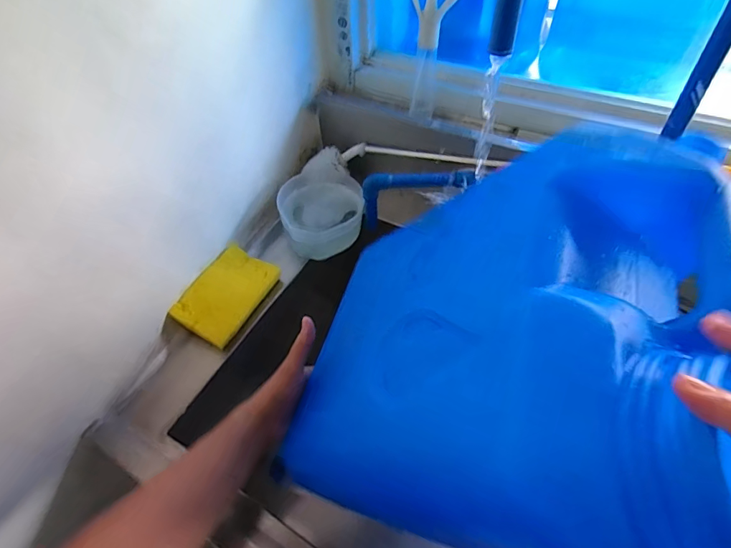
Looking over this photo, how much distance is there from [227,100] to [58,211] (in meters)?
0.280

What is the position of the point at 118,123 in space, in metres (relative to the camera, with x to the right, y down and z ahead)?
(-0.250, -0.152, 0.412)

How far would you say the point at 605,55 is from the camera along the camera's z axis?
2.500 ft

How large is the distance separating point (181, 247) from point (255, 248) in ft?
0.512

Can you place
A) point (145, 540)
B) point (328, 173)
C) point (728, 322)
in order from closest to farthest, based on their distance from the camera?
point (728, 322)
point (145, 540)
point (328, 173)

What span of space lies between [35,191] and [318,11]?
1.829 feet

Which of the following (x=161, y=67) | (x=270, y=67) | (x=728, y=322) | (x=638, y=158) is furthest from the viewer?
(x=270, y=67)

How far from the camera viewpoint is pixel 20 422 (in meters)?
0.432

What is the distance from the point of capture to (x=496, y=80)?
36.7 cm

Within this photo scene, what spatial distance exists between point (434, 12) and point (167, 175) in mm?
450

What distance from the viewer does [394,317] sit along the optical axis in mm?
423

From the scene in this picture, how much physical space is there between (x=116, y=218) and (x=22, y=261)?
110mm

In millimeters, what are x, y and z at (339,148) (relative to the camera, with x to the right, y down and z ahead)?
(-51, -236, 794)

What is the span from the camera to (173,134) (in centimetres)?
50.1

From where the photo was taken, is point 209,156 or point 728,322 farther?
point 209,156

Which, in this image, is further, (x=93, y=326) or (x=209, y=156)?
(x=209, y=156)

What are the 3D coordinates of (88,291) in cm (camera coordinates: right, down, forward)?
(-30.2, 1.8, 45.8)

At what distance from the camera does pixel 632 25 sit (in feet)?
2.355

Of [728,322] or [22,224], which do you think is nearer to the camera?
[728,322]

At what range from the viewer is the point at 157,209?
51.9 cm

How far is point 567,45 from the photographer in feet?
2.538

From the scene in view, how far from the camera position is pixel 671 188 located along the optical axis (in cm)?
32.0

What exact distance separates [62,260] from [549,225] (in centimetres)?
44.1
